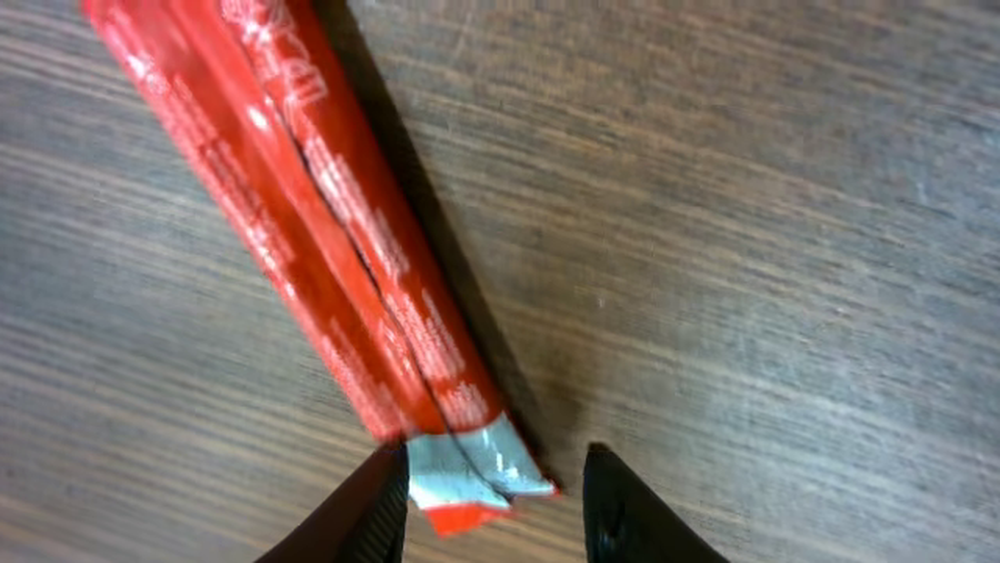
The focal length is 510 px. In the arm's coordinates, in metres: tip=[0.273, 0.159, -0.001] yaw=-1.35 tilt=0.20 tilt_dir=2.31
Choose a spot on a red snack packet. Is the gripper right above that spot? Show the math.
Red snack packet: pixel (227, 61)
Spot straight below the gripper: (495, 458)
Error right in the picture ≈ -0.039 m
Error up in the picture ≈ 0.069 m
Picture right, in the arm's axes = (cos(yaw), sin(yaw)) = (cos(-1.35), sin(-1.35)) = (0.219, -0.976)
Picture up, in the arm's axes = (-sin(yaw), cos(yaw)) = (0.976, 0.219)
Move = error right · picture right + error up · picture up = -0.039 · (0.219, -0.976) + 0.069 · (0.976, 0.219) = (0.059, 0.053) m
Target = tip + move = (0.273, 0.159) + (0.059, 0.053) = (0.332, 0.212) m
Length of the move = √(0.059² + 0.053²) = 0.079 m
Lined up (within 0.02 m)? 0.079 ≥ 0.02, so no
